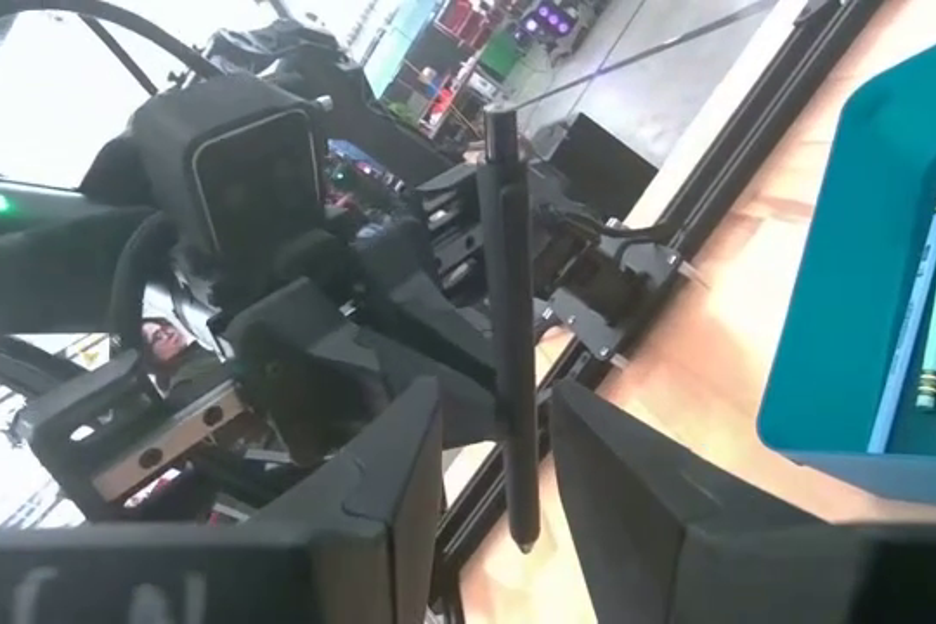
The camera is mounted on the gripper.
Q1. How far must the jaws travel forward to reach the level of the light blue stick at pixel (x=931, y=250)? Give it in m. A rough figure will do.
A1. 0.21 m

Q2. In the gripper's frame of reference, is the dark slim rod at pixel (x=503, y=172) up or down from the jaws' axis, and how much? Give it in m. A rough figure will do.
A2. 0.04 m up

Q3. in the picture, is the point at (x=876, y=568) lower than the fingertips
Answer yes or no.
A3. Yes

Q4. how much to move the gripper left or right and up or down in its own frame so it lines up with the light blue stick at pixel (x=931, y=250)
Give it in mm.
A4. 262 mm right; 24 mm down

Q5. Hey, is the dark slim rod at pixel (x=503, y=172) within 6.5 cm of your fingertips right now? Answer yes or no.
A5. Yes

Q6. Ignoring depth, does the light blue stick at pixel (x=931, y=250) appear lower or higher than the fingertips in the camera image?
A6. Higher

